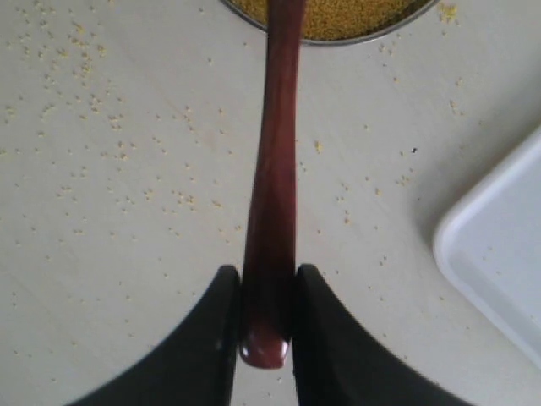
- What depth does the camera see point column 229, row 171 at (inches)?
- Close to 10.4 in.
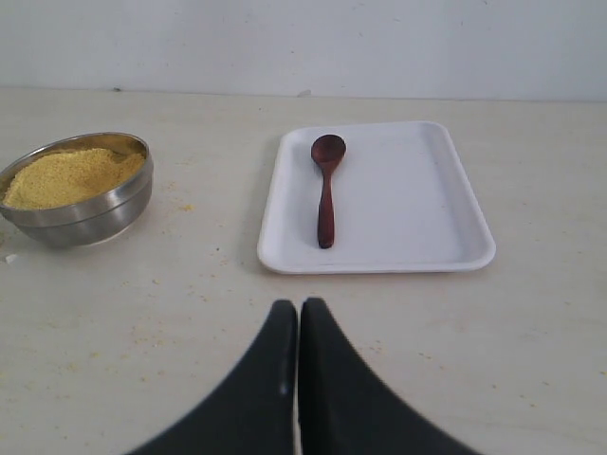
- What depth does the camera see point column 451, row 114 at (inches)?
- Close to 23.9 in.
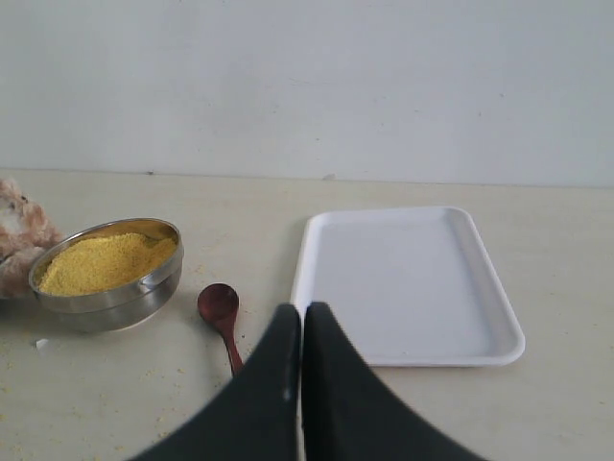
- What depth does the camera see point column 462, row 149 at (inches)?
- Close to 25.2 in.
